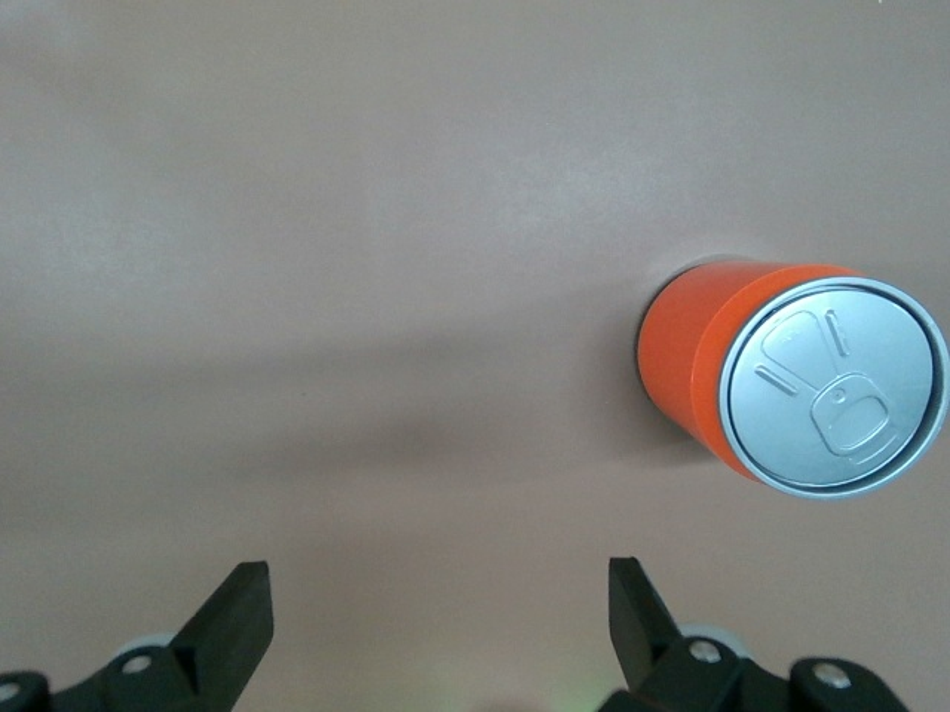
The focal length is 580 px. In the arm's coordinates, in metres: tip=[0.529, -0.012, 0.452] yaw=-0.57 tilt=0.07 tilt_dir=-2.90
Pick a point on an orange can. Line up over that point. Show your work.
Orange can: at (794, 381)
Where the gripper would land: (484, 344)
Error right in the image: about 0.229 m
Error up in the image: about -0.001 m
Image right, in the arm's axes = (cos(yaw), sin(yaw)) = (cos(-0.57), sin(-0.57)) = (0.842, -0.540)
Image up, in the arm's axes = (-sin(yaw), cos(yaw)) = (0.540, 0.842)
Move = error right * image right + error up * image up = 0.229 * (0.842, -0.540) + (-0.001) * (0.540, 0.842) = (0.192, -0.125) m
New position = tip + move = (0.529, -0.012) + (0.192, -0.125) = (0.721, -0.137) m
Length of the move = sqrt(0.192^2 + (-0.125)^2) = 0.229 m
Lined up before moving (within 0.02 m)? 0.229 >= 0.02, so no
